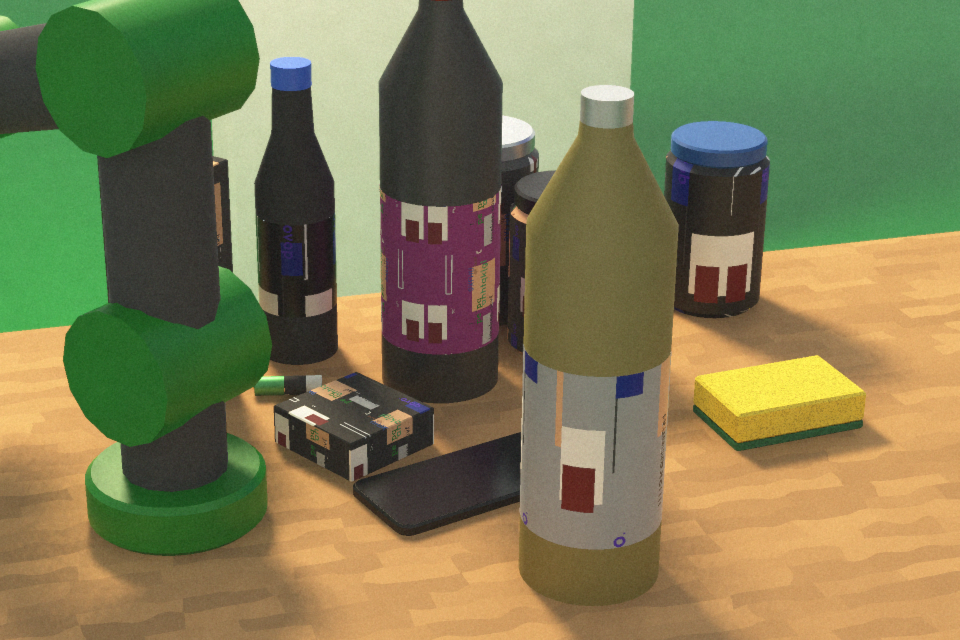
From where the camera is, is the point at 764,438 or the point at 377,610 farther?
the point at 764,438

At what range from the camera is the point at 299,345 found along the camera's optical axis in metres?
1.45

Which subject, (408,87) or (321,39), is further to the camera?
(321,39)

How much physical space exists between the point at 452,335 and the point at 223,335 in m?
0.24

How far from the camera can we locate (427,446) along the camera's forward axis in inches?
52.69

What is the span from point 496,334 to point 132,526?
13.37 inches

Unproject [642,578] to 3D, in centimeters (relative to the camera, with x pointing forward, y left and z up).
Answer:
(116.3, -9.9, -15.8)

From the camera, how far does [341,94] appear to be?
299.6cm

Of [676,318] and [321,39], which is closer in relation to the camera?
[676,318]

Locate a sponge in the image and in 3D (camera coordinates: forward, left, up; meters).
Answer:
[778, 402], at (1.344, -0.211, -0.058)

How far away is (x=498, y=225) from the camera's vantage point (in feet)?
4.52

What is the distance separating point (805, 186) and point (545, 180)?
236.7cm

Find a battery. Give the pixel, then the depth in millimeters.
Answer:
(286,385), 1403 millimeters

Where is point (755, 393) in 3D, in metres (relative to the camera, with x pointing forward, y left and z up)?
(1.357, -0.197, -0.052)

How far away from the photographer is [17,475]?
1296 mm

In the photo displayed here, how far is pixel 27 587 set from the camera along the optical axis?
3.833ft

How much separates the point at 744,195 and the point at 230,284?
476mm

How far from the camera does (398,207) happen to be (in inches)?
53.15

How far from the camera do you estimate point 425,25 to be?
131.2 centimetres
